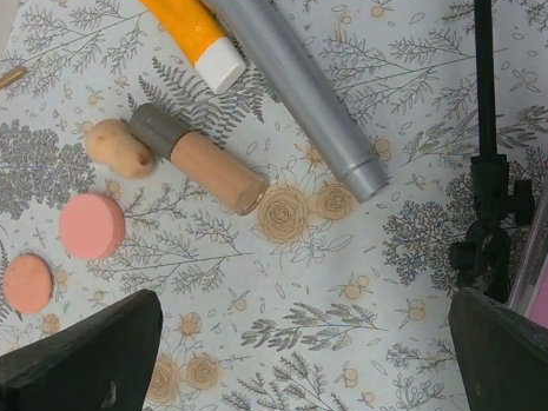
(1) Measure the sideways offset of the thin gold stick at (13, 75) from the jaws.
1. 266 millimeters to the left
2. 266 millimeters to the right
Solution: 1.
